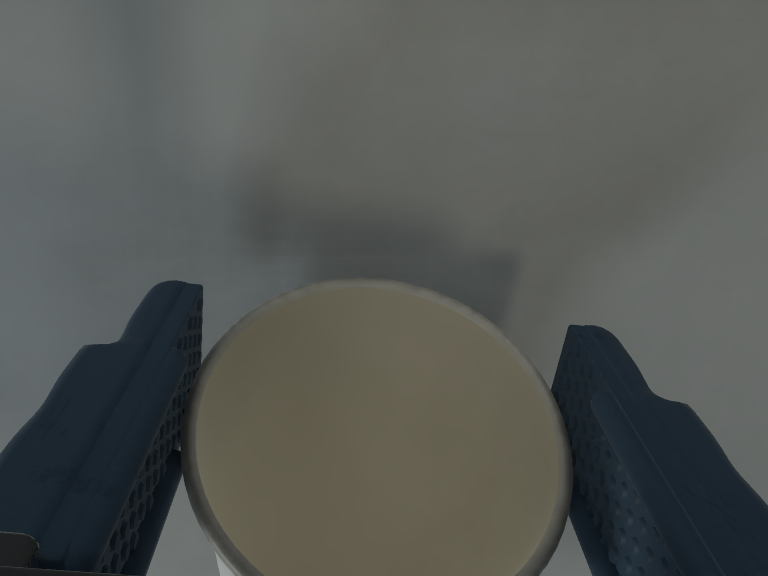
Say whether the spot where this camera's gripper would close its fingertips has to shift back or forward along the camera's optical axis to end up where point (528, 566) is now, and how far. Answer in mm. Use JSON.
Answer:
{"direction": "back", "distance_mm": 36}

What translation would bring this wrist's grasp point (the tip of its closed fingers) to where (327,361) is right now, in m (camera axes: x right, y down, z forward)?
(-0.015, 0.004, 0.029)

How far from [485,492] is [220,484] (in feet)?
0.218

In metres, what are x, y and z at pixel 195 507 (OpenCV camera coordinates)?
(-0.033, 0.038, 0.117)

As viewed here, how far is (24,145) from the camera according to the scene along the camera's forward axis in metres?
0.153

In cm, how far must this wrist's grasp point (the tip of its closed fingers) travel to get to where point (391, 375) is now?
3.5

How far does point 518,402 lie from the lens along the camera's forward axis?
159mm

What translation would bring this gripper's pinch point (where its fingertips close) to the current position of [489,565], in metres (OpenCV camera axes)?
(0.026, 0.051, 0.012)

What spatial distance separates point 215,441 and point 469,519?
0.242 feet

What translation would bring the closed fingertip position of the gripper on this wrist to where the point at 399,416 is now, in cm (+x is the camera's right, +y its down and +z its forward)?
(0.5, 2.1, 4.1)

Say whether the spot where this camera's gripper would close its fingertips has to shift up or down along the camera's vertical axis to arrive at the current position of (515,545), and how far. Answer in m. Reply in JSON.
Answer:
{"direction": "down", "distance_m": 0.040}

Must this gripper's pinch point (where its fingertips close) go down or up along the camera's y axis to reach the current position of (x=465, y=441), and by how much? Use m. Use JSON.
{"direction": "down", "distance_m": 0.025}

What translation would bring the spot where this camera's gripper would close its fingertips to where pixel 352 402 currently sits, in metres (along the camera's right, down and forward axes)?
(-0.009, 0.017, 0.040)

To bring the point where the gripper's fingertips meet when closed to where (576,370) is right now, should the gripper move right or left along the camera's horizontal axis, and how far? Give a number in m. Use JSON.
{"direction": "right", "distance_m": 0.040}

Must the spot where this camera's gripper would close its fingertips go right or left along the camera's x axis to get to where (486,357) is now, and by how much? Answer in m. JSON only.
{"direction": "right", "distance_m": 0.026}

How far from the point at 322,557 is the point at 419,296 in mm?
112

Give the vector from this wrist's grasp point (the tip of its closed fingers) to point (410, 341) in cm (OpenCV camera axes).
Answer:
(0.7, -0.2, 2.7)

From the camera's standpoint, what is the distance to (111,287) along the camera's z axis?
174 millimetres

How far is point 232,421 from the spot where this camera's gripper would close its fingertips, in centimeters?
4.0

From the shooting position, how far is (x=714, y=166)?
18.9 cm
